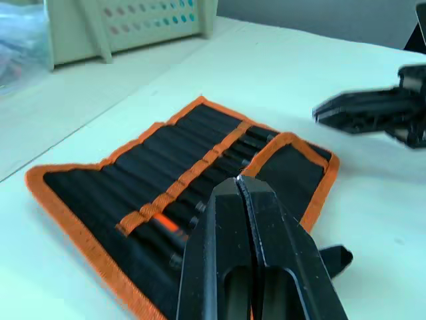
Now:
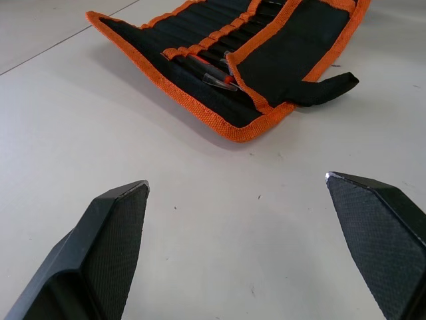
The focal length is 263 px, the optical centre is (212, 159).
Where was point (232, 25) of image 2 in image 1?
[205, 159]
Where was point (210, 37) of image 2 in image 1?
[179, 181]
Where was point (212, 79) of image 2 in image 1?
[179, 264]
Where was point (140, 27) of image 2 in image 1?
[99, 163]
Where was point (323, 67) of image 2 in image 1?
[311, 223]
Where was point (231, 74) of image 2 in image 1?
hidden
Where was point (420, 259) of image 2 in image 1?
on the gripper
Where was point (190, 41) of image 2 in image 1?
[156, 185]
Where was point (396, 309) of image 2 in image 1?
on the gripper
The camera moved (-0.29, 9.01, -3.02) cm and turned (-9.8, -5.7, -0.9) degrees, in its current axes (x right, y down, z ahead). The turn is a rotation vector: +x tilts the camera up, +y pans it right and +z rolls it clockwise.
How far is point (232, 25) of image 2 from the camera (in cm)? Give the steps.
Match in image 1: (205, 159)
Lens distortion: small
Without the rotation = (205, 159) rotated by (9.8, 5.7, 0.9) degrees = (232, 114)
Parallax in y = 114 − 25 = 89 px
Pixels from centre = 114 − 159 = -45 px
Depth = (focal length × move down − pixels from centre × move ahead) / parallax = (263 × 9.01 − (-45) × (-3.02)) / 89 = (2369.63 − 135.9) / 89 = 2233.73 / 89 = 25.1 cm
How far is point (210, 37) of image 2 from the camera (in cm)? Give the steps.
Match in image 1: (179, 181)
Lens distortion: small
Without the rotation = (179, 181) rotated by (9.8, 5.7, 0.9) degrees = (205, 136)
Parallax in y = 136 − 37 = 99 px
Pixels from centre = 136 − 159 = -23 px
Depth = (focal length × move down − pixels from centre × move ahead) / parallax = (263 × 9.01 − (-23) × (-3.02)) / 99 = (2369.63 − 69.46) / 99 = 2300.17 / 99 = 23.2 cm
